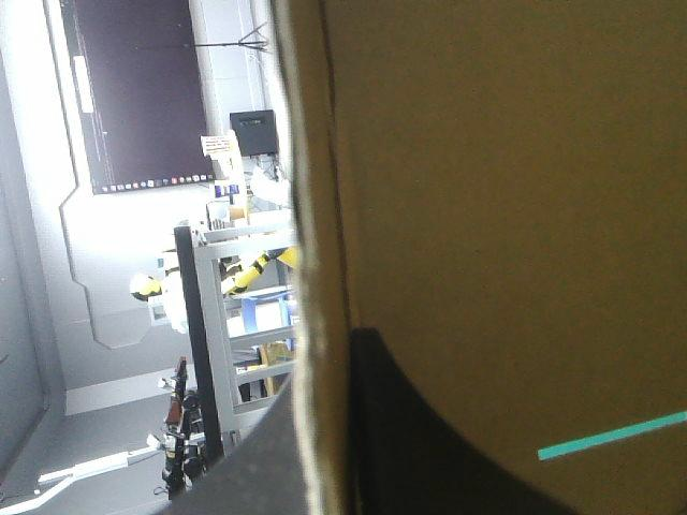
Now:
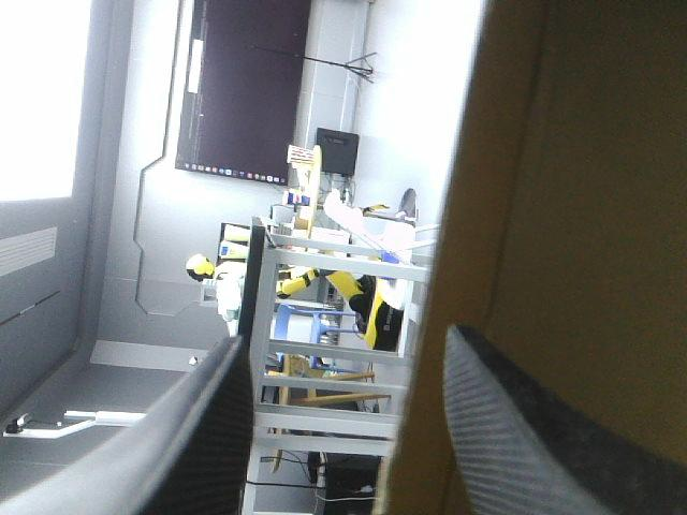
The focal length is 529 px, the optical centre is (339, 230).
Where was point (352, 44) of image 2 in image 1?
[241, 20]
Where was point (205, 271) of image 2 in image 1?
[152, 290]
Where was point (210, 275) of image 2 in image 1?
[158, 291]
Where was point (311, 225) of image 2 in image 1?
[248, 212]
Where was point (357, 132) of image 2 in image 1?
[271, 107]
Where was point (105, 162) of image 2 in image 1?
[17, 208]
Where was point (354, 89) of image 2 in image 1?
[256, 65]
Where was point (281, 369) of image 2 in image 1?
[260, 361]
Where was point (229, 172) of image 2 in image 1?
[151, 183]
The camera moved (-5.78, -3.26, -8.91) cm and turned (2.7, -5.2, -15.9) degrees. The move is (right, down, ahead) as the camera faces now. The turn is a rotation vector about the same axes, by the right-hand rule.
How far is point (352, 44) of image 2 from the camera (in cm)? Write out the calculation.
Same point in image 1: (241, 20)
Lens distortion: small
With the camera's turn undone = (241, 20) rotated by (-2.7, 5.2, 15.9) degrees = (347, 38)
Disparity in y = 38 - 44 = -6 px, too small to triangulate
Depth by eye ≈ 541.1 cm
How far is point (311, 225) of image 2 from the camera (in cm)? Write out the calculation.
Same point in image 1: (248, 212)
Lens distortion: small
With the camera's turn undone = (248, 212) rotated by (-2.7, 5.2, 15.9) degrees = (301, 219)
Disparity in x = 301 - 311 = -10 px
Pixels from centre = 301 - 339 = -38 px
Depth = (focal length * move right - pixels from centre * move ahead) / disparity = (529 * (-5.78) - (-38) * (-8.91)) / (-10) = (-3057.62 - 338.58) / (-10) = -3396.2 / (-10) = 339.6 cm
